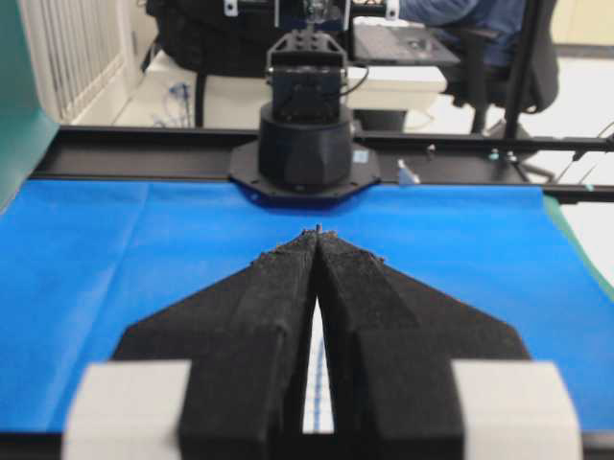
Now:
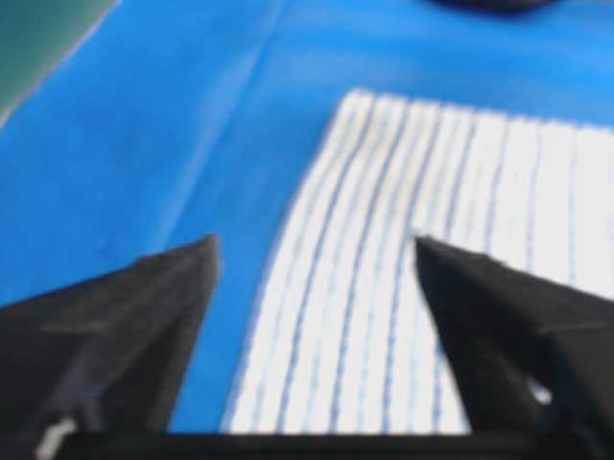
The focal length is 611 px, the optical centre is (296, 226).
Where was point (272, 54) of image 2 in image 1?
[123, 275]
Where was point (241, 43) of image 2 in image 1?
[94, 269]
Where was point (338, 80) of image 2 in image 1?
[181, 290]
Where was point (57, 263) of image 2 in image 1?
out of view
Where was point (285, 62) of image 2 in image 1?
[134, 281]
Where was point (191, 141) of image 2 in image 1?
[52, 364]
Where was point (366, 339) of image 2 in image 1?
out of view
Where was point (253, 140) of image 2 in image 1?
[109, 354]
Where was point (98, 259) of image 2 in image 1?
out of view
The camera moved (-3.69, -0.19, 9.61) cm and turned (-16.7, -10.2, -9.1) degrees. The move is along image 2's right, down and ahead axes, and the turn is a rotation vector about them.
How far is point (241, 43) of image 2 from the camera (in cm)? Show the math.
Same point in image 1: (94, 269)
Lens distortion: small
With the camera's turn undone = (94, 269) rotated by (16.7, 10.2, 9.1) degrees = (215, 67)
Parallax in x = 215 − 241 = -26 px
Pixels from centre = 215 − 296 = -81 px
Depth = (focal length × move right − pixels from centre × move ahead) / parallax = (611 × (-3.69) − (-81) × 9.61) / (-26) = (-2254.59 − (-778.41)) / (-26) = -1476.18 / (-26) = 56.8 cm
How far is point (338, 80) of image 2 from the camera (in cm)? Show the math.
Same point in image 1: (181, 290)
Lens distortion: small
With the camera's turn undone = (181, 290) rotated by (16.7, 10.2, 9.1) degrees = (296, 101)
Parallax in x = 296 − 338 = -42 px
Pixels from centre = 296 − 296 = 0 px
Depth = (focal length × move right − pixels from centre × move ahead) / parallax = (611 × (-3.69) − 0 × 9.61) / (-42) = (-2254.59 − 0) / (-42) = -2254.59 / (-42) = 53.7 cm
